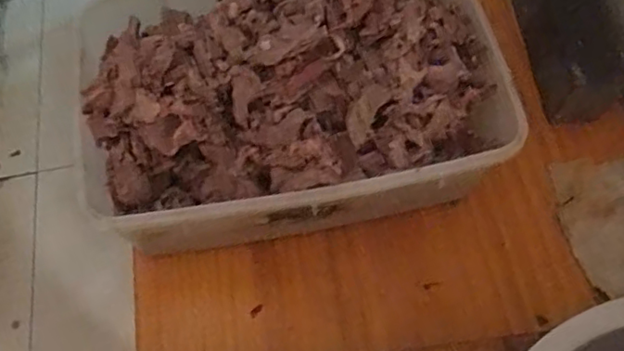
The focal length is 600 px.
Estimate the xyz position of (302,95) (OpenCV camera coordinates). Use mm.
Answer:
(-9, -75, 562)

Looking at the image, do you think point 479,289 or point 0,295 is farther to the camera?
point 0,295

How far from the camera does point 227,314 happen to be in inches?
25.03

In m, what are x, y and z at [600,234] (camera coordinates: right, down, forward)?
(0.304, 0.062, 0.655)

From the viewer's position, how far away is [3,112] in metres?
1.589

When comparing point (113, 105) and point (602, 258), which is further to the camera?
point (602, 258)

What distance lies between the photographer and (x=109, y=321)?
1.396 metres

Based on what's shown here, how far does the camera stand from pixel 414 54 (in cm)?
58.1

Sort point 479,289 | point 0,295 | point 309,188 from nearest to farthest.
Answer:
point 309,188 → point 479,289 → point 0,295

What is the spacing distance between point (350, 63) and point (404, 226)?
19.0cm

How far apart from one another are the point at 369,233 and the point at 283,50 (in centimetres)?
22.9

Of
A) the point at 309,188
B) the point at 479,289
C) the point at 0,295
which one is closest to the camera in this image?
the point at 309,188

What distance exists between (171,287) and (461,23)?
419mm

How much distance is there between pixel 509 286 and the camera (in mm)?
642

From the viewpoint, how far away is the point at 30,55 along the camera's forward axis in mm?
1699

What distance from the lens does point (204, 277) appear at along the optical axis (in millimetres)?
647

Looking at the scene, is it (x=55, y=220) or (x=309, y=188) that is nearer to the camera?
(x=309, y=188)

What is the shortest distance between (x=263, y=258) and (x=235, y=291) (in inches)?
1.80

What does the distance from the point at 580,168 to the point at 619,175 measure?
4.0cm

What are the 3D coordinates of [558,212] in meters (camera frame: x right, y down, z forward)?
(0.269, 0.039, 0.674)

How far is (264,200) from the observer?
540 mm

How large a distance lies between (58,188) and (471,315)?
123.2 centimetres

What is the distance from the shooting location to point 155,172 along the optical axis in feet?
1.939
